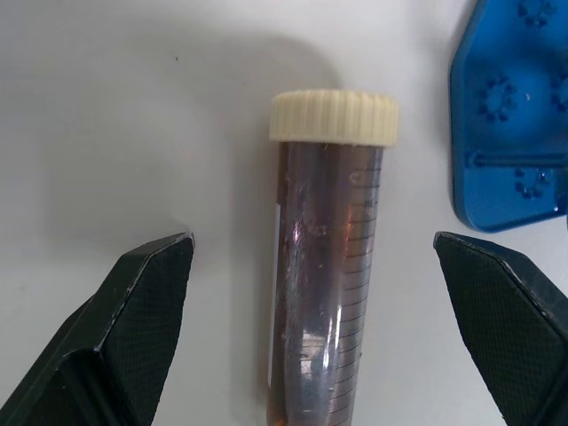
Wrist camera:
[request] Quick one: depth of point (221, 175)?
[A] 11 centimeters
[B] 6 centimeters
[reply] A
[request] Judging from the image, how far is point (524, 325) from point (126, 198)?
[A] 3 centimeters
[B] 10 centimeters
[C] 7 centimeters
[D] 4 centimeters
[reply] B
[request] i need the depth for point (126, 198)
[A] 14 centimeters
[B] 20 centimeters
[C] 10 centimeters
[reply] C
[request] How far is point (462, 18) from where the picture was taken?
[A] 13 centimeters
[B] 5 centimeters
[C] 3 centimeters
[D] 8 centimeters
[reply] A
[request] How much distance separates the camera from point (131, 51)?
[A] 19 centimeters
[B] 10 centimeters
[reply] B
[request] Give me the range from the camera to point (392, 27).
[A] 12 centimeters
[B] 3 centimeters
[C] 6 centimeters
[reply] A
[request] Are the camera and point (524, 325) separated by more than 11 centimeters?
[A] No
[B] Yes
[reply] A
